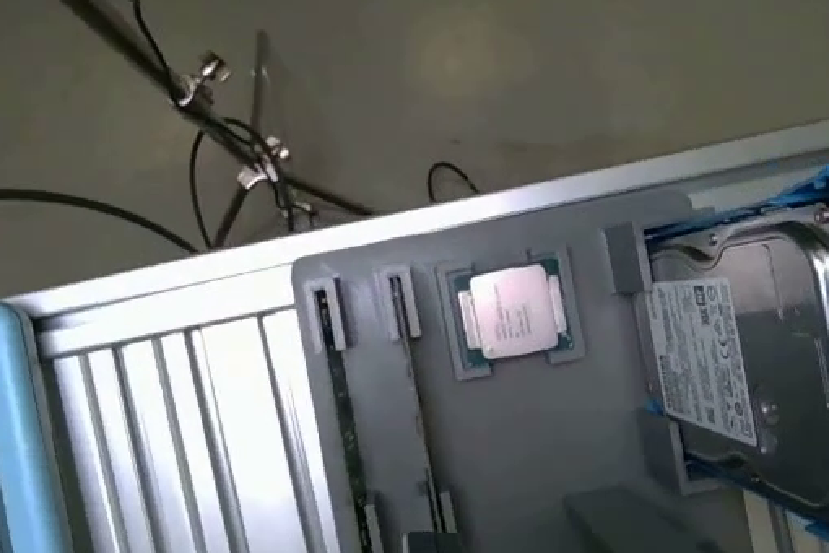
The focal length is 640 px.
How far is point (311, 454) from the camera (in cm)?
33.4
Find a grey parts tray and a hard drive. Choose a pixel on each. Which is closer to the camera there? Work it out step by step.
Grey parts tray: pixel (530, 430), depth ≈ 32.4 cm
Hard drive: pixel (746, 314), depth ≈ 21.8 cm
Comparison: 21.8 < 32.4
Answer: hard drive
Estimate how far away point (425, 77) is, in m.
1.17
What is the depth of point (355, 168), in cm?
116.4
